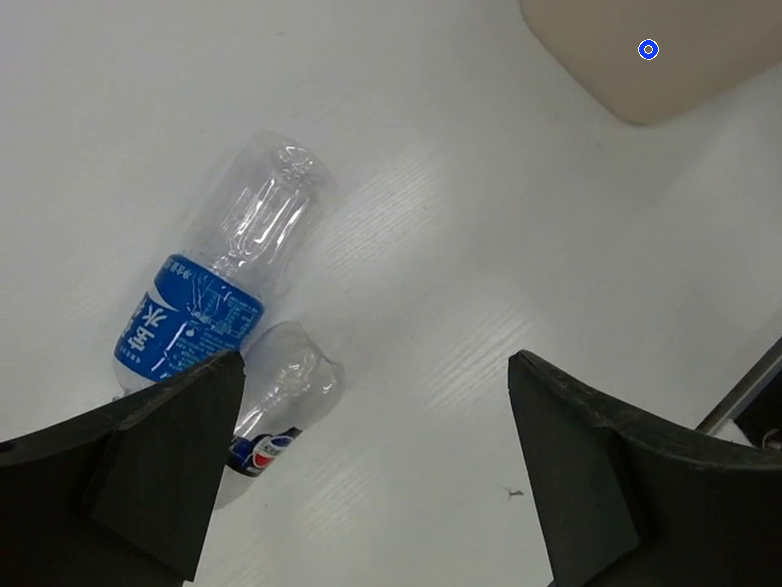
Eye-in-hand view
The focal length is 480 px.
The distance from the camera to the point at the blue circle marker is 333 mm.
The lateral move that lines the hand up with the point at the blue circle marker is 186 mm to the right.
